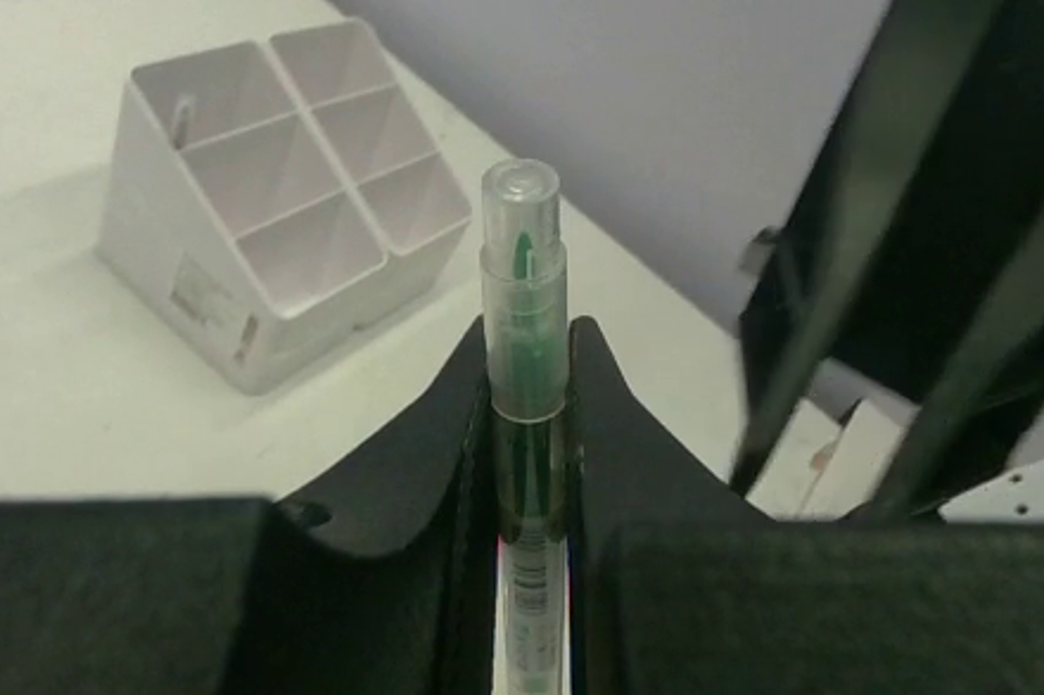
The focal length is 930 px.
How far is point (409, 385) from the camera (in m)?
0.598
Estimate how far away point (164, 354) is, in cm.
52.9
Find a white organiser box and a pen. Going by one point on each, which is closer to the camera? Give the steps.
White organiser box: pixel (312, 190), depth ≈ 57.2 cm
Pen: pixel (523, 259), depth ≈ 10.5 cm
Comparison: 10.5 < 57.2
Answer: pen
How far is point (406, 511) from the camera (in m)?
0.078
